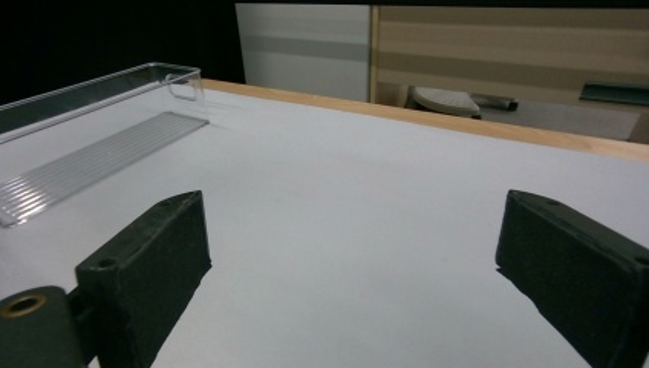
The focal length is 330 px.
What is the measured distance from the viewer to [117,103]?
14.07 inches

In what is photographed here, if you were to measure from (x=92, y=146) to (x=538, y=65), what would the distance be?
1418 mm

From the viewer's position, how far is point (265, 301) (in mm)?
221

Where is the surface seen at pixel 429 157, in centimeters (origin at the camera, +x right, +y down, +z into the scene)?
(11.7, -3.0, 36.5)

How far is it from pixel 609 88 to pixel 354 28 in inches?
38.49

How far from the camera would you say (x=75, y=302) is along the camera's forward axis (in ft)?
0.200

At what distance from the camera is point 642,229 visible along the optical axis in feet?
0.845

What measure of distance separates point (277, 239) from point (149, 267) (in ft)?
0.662

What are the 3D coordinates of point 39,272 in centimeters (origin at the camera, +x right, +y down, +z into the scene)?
(-21.6, 6.6, 25.1)

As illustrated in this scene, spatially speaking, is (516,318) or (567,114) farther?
(567,114)

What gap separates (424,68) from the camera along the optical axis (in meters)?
1.422

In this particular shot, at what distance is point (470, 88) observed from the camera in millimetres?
1381

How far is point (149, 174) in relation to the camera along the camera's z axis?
0.363 meters

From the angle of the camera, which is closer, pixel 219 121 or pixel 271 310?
pixel 271 310

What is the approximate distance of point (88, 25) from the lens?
3.504 ft

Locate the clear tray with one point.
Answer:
(92, 154)

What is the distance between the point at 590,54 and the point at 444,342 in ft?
4.529

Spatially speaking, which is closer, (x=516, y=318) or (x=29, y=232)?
(x=516, y=318)
